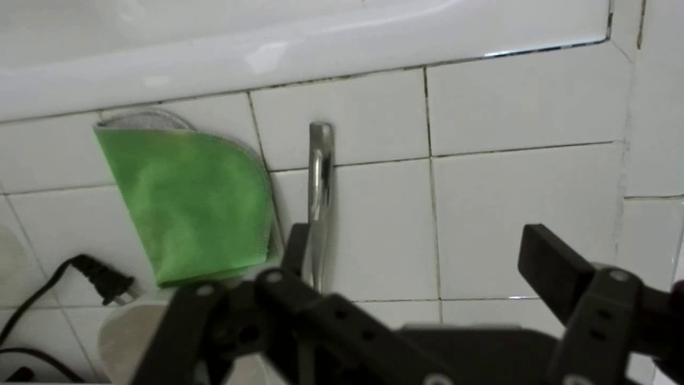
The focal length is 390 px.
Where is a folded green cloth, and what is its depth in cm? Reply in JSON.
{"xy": [197, 203], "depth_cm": 26.6}
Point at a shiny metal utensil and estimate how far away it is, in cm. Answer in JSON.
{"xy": [320, 160], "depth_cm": 25.7}
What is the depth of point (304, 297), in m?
0.101
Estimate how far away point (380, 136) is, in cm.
25.0
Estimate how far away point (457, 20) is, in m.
0.218
